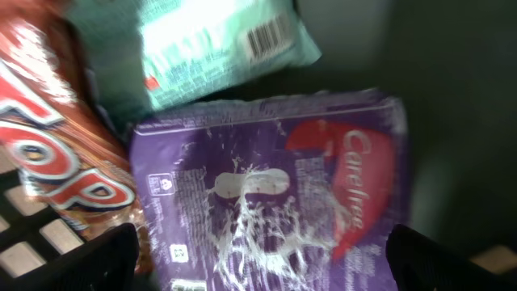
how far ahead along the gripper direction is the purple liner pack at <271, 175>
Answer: 25 millimeters
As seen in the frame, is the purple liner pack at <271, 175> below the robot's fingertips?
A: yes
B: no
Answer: B
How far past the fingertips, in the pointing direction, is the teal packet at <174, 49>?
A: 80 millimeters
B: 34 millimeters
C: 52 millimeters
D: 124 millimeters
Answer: C
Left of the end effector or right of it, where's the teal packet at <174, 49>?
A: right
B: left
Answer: B
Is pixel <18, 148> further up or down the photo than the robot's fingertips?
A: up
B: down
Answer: A
